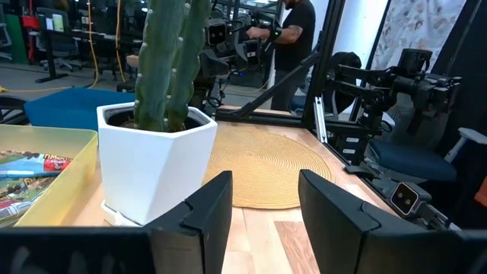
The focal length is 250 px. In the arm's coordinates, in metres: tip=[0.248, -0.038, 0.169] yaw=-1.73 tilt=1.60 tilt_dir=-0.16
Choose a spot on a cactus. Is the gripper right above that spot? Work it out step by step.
Cactus: at (173, 41)
Where the gripper would land: below the image
Gap right in the image ≈ -0.093 m
Gap up in the image ≈ 0.171 m
Image right, in the arm's axes = (cos(yaw), sin(yaw)) = (cos(-1.73), sin(-1.73)) = (-0.159, -0.987)
Image up, in the arm's axes = (-sin(yaw), cos(yaw)) = (0.987, -0.159)
Move = gap right × image right + gap up × image up = -0.093 × (-0.159, -0.987) + 0.171 × (0.987, -0.159) = (0.184, 0.065) m
New position = tip + move = (0.248, -0.038) + (0.184, 0.065) = (0.432, 0.027) m
Length of the move = √(0.184² + 0.065²) = 0.195 m
Lined up (within 0.02 m)? 0.195 ≥ 0.02, so no
